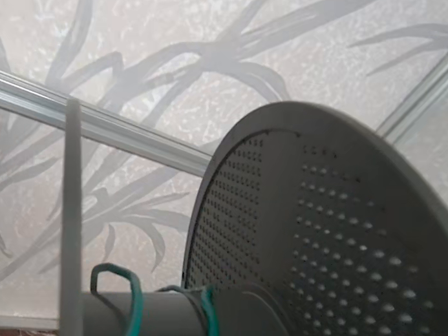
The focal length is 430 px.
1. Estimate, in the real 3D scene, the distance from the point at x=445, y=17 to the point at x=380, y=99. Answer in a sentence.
The Euclidean distance from the point at x=445, y=17 to the point at x=380, y=99 measures 134 millimetres.
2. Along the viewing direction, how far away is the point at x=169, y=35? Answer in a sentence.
The point at x=169, y=35 is at a depth of 564 millimetres.
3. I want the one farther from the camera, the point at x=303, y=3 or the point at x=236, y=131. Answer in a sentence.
Of the point at x=303, y=3 and the point at x=236, y=131, the more remote from the camera is the point at x=303, y=3.
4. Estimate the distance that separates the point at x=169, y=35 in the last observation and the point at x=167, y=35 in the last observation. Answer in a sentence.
The 3D distance between the point at x=169, y=35 in the last observation and the point at x=167, y=35 in the last observation comes to 2 millimetres.
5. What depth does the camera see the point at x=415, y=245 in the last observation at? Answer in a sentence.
The point at x=415, y=245 in the last observation has a depth from the camera of 94 millimetres.
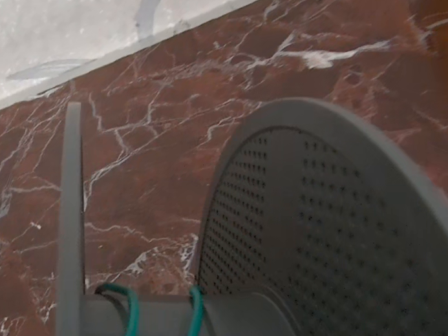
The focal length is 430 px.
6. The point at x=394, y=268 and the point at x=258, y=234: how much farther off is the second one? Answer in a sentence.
The depth of the point at x=258, y=234 exceeds that of the point at x=394, y=268 by 56 millimetres.
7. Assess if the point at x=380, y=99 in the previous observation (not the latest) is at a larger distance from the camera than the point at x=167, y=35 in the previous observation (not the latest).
yes
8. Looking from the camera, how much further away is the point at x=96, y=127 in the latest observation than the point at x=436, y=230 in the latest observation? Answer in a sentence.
From the viewpoint, the point at x=96, y=127 in the latest observation is farther than the point at x=436, y=230 in the latest observation by approximately 315 millimetres.
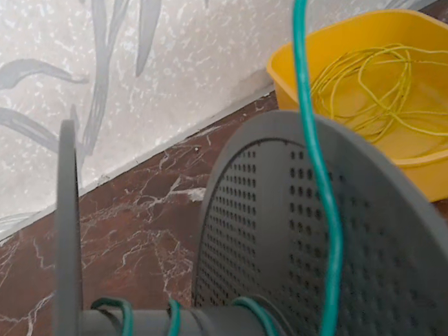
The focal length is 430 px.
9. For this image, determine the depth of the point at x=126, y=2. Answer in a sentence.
The depth of the point at x=126, y=2 is 526 millimetres.
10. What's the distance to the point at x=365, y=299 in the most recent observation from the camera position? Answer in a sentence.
The camera sees the point at x=365, y=299 in the most recent observation at a depth of 107 millimetres.
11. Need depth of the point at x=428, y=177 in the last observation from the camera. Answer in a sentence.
The point at x=428, y=177 in the last observation is at a depth of 433 millimetres.
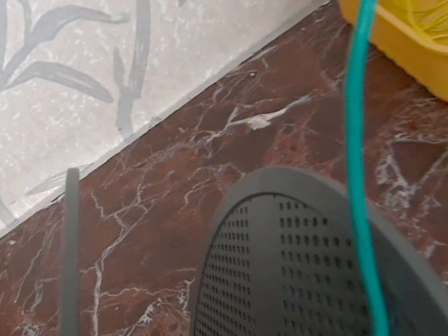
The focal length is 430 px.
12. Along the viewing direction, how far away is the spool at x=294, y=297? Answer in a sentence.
Seen from the camera, the spool at x=294, y=297 lies at a depth of 134 millimetres.
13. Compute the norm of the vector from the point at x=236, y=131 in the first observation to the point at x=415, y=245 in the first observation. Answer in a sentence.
The distance separating the point at x=236, y=131 in the first observation and the point at x=415, y=245 in the first observation is roughly 85 millimetres.
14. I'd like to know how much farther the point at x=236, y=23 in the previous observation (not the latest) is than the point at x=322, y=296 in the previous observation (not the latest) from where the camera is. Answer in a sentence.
Relative to the camera, the point at x=236, y=23 in the previous observation (not the latest) is deeper than the point at x=322, y=296 in the previous observation (not the latest) by 506 millimetres.
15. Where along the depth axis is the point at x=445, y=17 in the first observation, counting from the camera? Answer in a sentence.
Looking through the camera, the point at x=445, y=17 in the first observation is about 830 millimetres away.
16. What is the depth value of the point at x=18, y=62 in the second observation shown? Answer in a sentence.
From the look of it, the point at x=18, y=62 in the second observation shown is 449 millimetres from the camera.
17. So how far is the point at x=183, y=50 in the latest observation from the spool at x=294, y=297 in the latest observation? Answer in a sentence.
The distance from the point at x=183, y=50 in the latest observation to the spool at x=294, y=297 in the latest observation is 497 millimetres.
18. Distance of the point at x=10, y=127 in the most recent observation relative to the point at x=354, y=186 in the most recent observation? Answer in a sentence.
The point at x=10, y=127 in the most recent observation lies at a distance from the point at x=354, y=186 in the most recent observation of about 494 millimetres.
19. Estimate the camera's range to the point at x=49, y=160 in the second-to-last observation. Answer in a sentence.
The estimated depth of the point at x=49, y=160 in the second-to-last observation from the camera is 550 millimetres.
